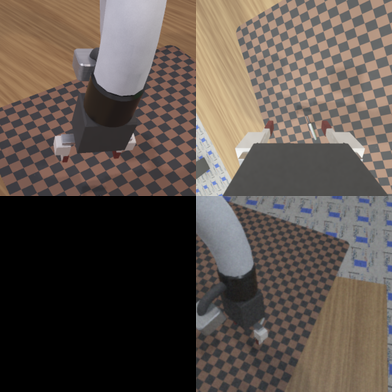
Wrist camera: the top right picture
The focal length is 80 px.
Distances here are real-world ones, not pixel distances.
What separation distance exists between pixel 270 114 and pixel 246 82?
0.343ft

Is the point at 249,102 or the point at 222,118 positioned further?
the point at 222,118

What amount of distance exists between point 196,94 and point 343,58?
1.340ft

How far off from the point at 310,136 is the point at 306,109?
61 mm

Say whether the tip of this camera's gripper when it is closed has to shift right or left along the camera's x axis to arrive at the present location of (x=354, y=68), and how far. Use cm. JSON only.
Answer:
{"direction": "right", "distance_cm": 11.3}

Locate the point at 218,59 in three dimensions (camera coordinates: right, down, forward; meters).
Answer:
(-0.205, -0.105, 0.217)

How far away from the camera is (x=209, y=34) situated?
0.217 m

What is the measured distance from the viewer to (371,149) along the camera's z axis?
0.160 m

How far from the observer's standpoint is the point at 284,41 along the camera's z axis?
0.177 metres

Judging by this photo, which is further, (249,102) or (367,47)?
(249,102)

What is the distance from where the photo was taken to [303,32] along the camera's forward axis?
16.9 cm

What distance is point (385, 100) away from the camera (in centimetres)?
14.9

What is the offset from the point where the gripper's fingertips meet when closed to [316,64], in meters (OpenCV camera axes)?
(0.044, -0.107, 0.065)

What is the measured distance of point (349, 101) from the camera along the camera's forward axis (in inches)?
6.35

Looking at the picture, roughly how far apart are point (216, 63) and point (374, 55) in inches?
14.53

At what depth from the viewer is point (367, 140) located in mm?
160

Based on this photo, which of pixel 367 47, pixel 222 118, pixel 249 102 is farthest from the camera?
pixel 222 118

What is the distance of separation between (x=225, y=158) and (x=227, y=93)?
19.5 cm

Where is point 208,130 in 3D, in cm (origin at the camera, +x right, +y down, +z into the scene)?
(-26.0, 9.9, 24.2)

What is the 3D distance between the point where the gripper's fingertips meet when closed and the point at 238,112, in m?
0.192

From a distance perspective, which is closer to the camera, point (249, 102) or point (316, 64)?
point (316, 64)

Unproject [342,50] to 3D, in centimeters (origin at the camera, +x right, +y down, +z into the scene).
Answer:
(9.6, -9.3, 15.7)

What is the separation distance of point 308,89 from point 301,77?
0.099ft

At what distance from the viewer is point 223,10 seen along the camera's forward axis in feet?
0.666

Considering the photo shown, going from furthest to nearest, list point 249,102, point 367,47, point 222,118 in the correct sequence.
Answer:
point 222,118 → point 249,102 → point 367,47

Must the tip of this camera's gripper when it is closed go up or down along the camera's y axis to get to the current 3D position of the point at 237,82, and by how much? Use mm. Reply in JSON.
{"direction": "up", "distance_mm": 76}

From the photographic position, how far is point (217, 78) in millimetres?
222
